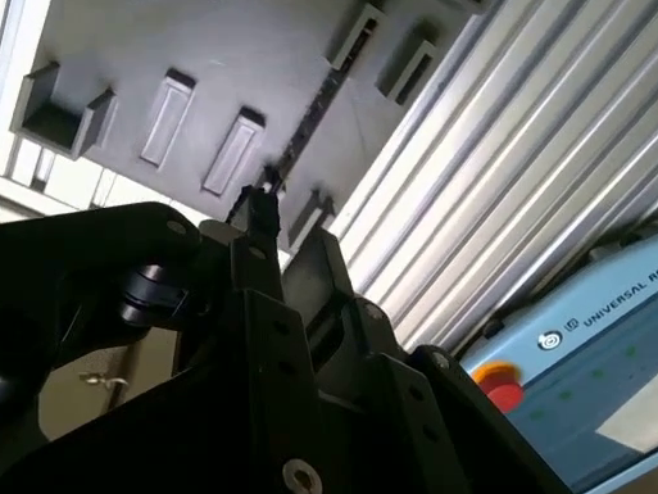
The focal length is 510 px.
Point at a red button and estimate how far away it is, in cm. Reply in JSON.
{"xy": [502, 386], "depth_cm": 35.4}
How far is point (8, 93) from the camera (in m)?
0.30
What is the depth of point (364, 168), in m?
0.32
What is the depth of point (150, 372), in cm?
54.5
